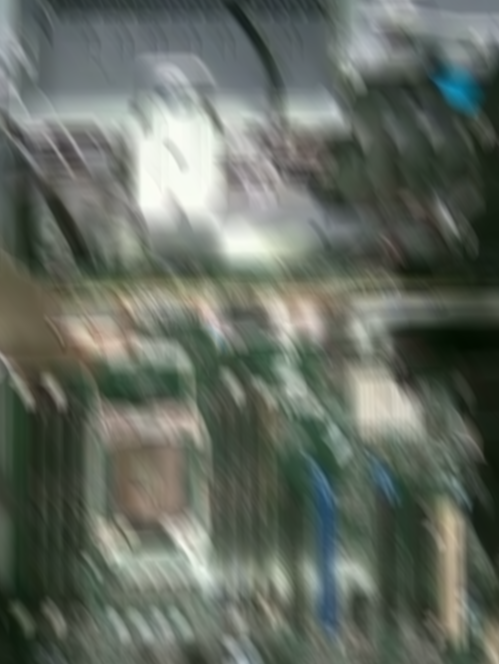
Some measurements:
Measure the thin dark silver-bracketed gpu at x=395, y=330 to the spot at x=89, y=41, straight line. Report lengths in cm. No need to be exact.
roughly 29 cm

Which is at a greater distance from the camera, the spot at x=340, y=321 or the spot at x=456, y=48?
That would be the spot at x=456, y=48.

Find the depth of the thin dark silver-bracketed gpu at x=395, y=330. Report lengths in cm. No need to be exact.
14 cm, roughly.

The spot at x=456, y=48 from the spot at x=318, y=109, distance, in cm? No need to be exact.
That's roughly 8 cm.

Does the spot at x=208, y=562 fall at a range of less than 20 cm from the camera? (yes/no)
No

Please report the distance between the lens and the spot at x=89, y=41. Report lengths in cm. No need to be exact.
Close to 35 cm.

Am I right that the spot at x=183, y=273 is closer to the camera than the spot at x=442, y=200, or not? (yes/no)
No

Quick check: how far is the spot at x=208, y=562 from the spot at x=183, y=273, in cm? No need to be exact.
Approximately 19 cm.

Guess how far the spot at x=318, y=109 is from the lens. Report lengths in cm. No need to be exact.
It's about 35 cm away.

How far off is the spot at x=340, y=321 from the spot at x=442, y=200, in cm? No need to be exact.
They're about 23 cm apart.

